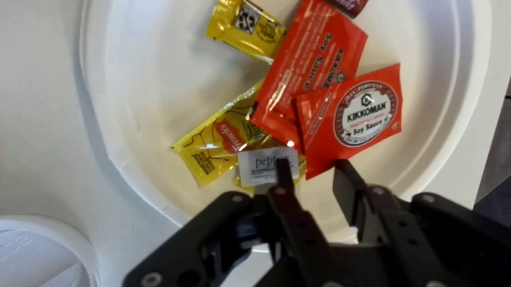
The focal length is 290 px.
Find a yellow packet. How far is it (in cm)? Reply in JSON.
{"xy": [226, 134], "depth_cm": 16.9}
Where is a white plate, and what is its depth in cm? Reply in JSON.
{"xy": [164, 75], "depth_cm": 16.1}
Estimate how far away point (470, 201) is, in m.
0.23
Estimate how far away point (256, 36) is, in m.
0.15
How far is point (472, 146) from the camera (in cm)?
21.2
